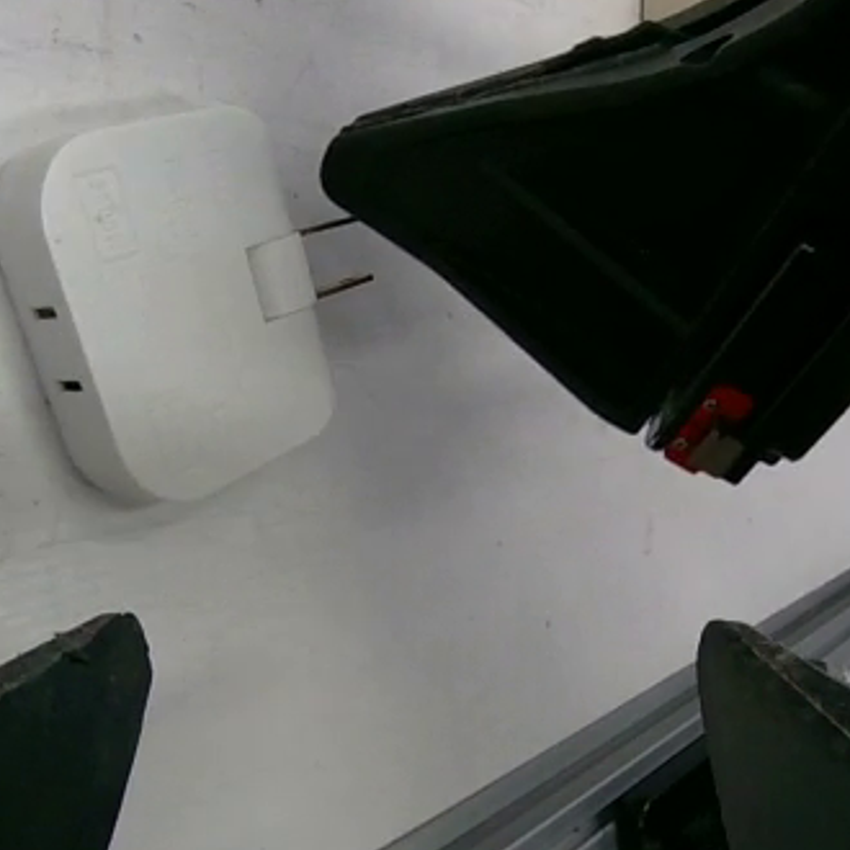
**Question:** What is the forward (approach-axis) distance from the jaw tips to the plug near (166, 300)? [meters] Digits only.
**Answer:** 0.060

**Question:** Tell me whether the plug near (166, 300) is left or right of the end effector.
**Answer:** left

